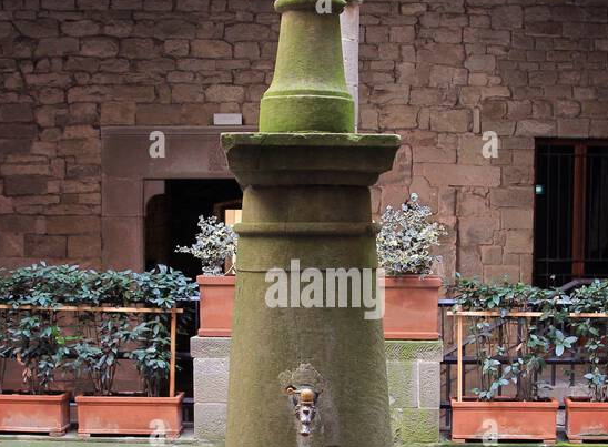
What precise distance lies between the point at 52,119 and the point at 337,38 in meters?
7.11

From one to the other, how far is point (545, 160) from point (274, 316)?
7.50m

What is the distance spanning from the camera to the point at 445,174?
9336mm

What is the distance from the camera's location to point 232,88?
30.9ft

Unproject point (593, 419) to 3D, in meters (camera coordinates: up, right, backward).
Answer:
(-1.09, 1.60, -5.90)

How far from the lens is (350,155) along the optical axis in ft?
8.13

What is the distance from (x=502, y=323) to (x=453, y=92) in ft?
12.5

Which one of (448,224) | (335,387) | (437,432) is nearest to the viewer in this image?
(335,387)

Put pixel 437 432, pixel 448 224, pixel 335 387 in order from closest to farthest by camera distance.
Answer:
pixel 335 387 → pixel 437 432 → pixel 448 224

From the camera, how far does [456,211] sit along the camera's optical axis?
9.33m

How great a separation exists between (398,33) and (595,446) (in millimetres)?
4652

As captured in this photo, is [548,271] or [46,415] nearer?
[46,415]

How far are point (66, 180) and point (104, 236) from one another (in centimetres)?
58

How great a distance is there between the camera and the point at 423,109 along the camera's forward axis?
9.39 meters

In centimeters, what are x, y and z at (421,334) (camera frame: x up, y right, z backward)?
(-60, 64, -584)

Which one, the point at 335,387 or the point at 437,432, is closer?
the point at 335,387

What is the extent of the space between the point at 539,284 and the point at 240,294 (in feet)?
23.9

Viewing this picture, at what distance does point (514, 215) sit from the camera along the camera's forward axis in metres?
9.36

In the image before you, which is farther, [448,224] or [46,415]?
[448,224]

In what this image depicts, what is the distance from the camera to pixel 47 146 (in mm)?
9389

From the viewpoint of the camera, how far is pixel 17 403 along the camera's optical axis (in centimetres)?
608

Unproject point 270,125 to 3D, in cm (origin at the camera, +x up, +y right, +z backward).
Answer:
(22, -8, -256)

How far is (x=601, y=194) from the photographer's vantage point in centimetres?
961
